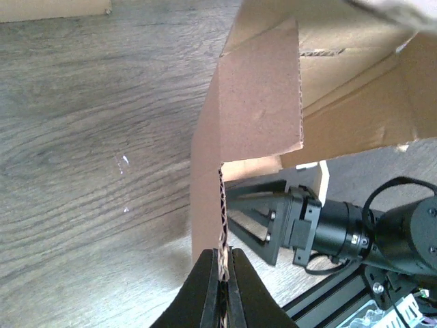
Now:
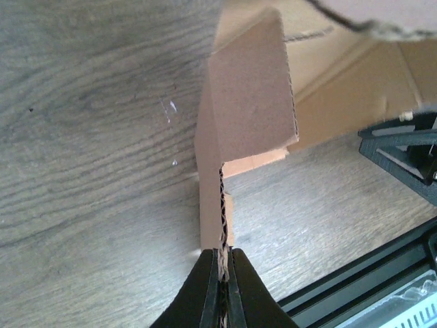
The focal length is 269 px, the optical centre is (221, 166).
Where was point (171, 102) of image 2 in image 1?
[123, 156]
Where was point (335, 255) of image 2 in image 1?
[282, 291]
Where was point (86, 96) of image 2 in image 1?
[44, 153]
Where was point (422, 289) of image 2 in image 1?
[365, 319]
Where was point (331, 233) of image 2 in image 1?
[276, 270]
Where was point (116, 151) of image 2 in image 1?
[70, 201]
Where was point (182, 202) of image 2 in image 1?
[133, 247]
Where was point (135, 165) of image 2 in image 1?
[88, 214]
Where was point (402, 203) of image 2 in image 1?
hidden
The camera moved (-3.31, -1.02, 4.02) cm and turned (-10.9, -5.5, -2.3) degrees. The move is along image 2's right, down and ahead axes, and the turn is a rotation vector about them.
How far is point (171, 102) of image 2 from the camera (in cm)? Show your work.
Match in image 1: (123, 156)
Lens distortion: small
With the camera's turn undone = (123, 156) rotated by (10.9, 5.5, 2.3) degrees = (151, 101)
Parallax in x = 151 - 171 = -20 px
Pixels from centre = 151 - 221 = -70 px
Depth = (focal length × move right - pixels from centre × move ahead) / parallax = (269 × (-3.31) - (-70) × 4.02) / (-20) = (-890.39 - (-281.4)) / (-20) = -608.99 / (-20) = 30.4 cm
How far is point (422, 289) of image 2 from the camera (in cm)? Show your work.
Match in image 1: (365, 319)
Lens distortion: small
With the camera's turn undone = (365, 319) rotated by (10.9, 5.5, 2.3) degrees = (380, 269)
Parallax in x = 380 - 422 = -42 px
Pixels from centre = 380 - 221 = 159 px
Depth = (focal length × move right - pixels from centre × move ahead) / parallax = (269 × (-3.31) - 159 × 4.02) / (-42) = (-890.39 - 639.18) / (-42) = -1529.57 / (-42) = 36.4 cm
